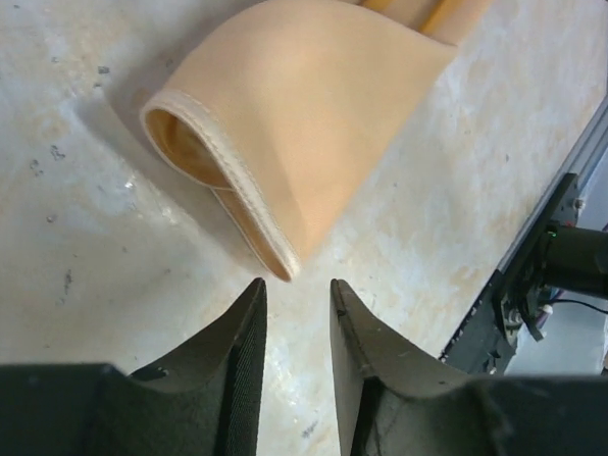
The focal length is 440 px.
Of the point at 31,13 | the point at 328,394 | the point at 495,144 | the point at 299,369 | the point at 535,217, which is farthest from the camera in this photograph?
the point at 535,217

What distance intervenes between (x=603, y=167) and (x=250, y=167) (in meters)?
0.597

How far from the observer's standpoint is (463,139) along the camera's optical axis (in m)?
0.301

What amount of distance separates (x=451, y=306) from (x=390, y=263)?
0.337 feet

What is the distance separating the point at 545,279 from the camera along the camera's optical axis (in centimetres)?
42.6

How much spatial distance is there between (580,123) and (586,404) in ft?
1.820

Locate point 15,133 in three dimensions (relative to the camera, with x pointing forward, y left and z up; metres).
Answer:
(0.118, 0.078, 0.026)

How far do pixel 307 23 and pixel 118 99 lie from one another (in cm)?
6.7

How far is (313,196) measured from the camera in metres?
0.171

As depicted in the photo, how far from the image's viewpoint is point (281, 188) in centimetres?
15.4

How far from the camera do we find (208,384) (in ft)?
0.206

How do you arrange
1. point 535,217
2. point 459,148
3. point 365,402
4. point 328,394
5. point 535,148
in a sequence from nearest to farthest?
point 365,402, point 328,394, point 459,148, point 535,148, point 535,217

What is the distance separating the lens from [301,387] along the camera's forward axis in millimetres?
225

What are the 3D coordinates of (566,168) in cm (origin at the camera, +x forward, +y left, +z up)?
(47.8, -28.5, 6.4)

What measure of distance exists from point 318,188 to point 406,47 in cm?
7.5

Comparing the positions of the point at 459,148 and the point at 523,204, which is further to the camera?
the point at 523,204

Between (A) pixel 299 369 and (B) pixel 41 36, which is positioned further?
(A) pixel 299 369

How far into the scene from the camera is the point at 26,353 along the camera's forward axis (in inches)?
5.09

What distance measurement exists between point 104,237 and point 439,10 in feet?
0.629

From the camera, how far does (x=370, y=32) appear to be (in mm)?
171

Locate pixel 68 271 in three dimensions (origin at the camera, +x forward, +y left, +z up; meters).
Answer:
(0.134, 0.073, -0.014)

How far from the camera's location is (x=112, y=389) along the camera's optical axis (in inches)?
1.41

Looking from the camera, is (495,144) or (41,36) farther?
(495,144)
